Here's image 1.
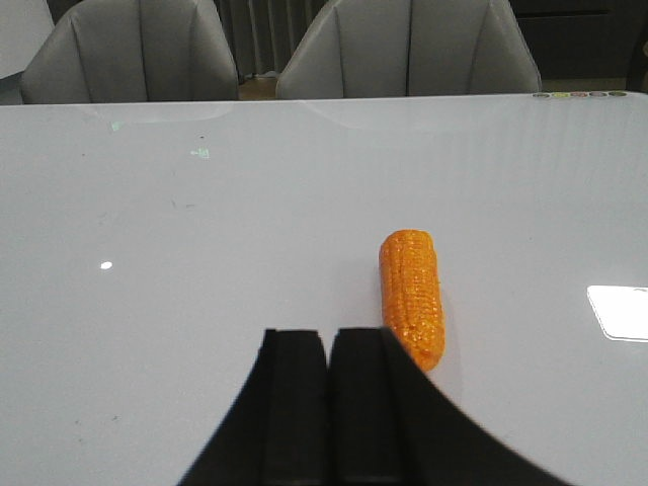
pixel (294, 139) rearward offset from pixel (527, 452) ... 43.0 centimetres
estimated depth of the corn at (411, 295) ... 33.1 centimetres
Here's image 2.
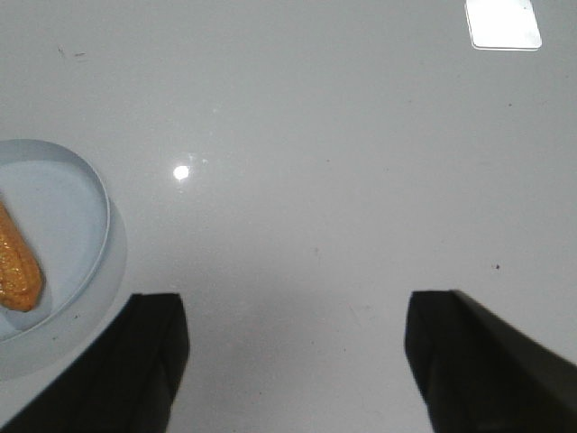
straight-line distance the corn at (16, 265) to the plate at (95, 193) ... 8.9 centimetres
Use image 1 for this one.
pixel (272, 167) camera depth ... 62.0 centimetres
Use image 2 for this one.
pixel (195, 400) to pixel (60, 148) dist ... 24.8 centimetres
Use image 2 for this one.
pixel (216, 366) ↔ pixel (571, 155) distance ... 36.9 centimetres
